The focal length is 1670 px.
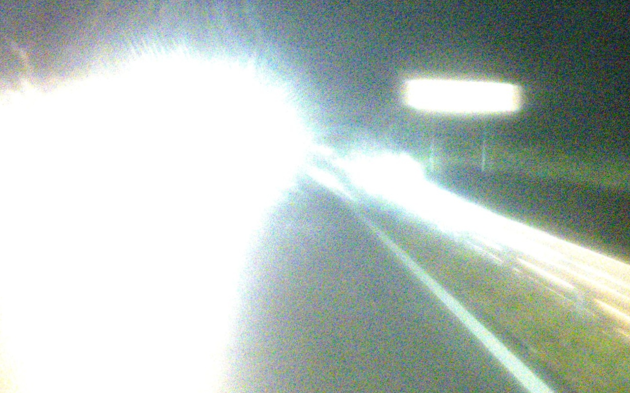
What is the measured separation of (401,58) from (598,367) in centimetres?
2325

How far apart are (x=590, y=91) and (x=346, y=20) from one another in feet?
16.5

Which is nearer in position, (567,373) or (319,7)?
(567,373)

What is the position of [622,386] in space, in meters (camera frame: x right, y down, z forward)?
(1.76, 1.08, 9.59)

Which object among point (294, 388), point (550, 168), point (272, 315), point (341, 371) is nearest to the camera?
point (294, 388)

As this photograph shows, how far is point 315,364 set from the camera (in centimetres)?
1090

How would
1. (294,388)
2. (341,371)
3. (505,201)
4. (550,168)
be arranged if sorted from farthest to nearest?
(550,168), (505,201), (341,371), (294,388)

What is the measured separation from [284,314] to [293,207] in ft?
64.3

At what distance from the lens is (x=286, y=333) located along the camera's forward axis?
12497 millimetres

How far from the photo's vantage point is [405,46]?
3334cm

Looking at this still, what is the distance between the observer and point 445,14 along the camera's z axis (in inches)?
1309

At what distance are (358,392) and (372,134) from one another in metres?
24.0

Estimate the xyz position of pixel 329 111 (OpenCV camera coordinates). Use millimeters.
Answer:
(291, -1688, 33482)

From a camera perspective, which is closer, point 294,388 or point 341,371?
point 294,388

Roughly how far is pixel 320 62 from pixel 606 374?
23798 millimetres

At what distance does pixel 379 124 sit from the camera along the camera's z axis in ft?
110

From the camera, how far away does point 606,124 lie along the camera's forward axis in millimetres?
32913

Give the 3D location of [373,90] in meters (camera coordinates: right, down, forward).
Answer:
(1.16, -2.11, 33.46)

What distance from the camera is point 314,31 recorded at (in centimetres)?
3328

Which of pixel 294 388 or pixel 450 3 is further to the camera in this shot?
pixel 450 3

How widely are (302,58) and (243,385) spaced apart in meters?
23.7

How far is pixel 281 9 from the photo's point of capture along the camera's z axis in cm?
3323

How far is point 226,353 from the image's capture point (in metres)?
11.5
